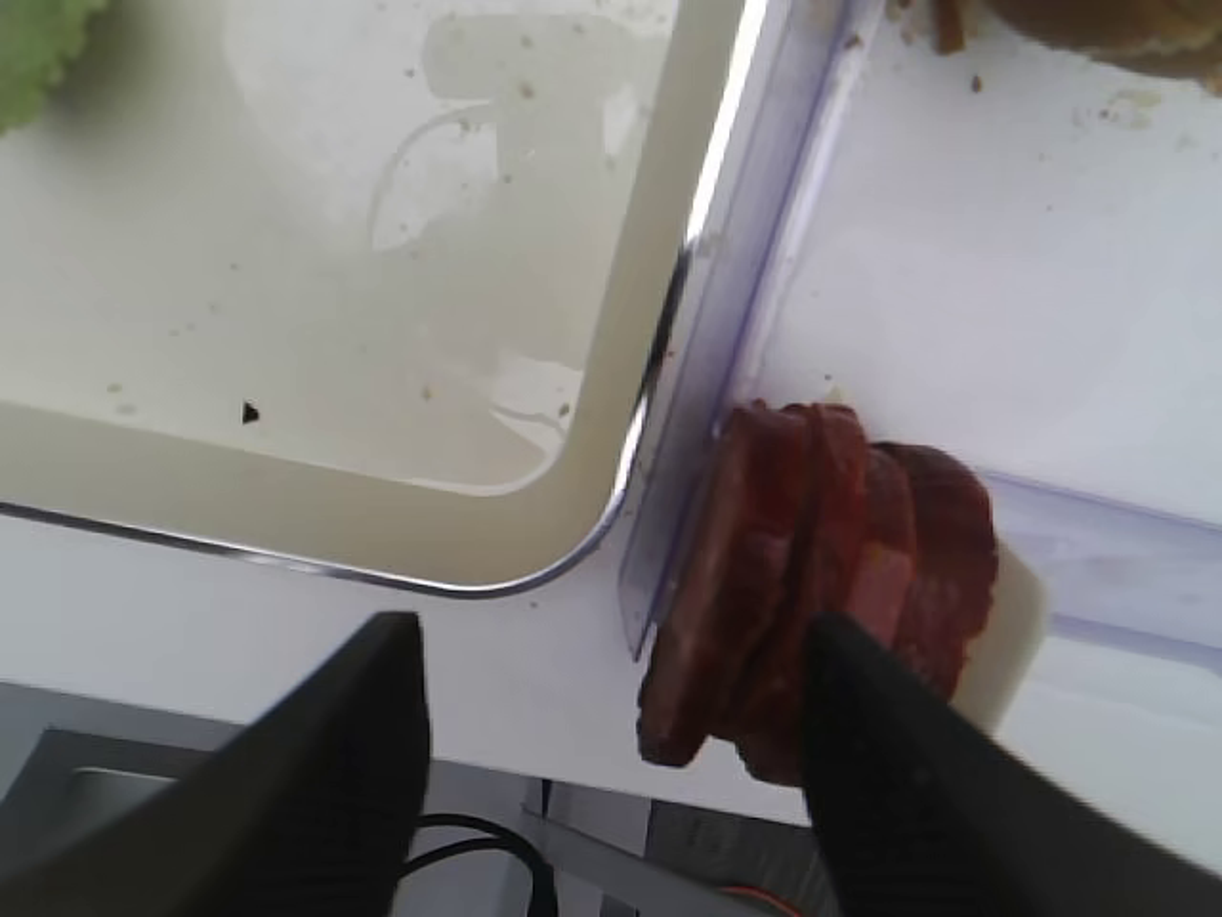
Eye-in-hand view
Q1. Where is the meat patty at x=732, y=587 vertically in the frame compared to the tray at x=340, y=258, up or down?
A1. down

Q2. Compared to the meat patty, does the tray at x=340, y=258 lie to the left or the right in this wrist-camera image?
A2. left

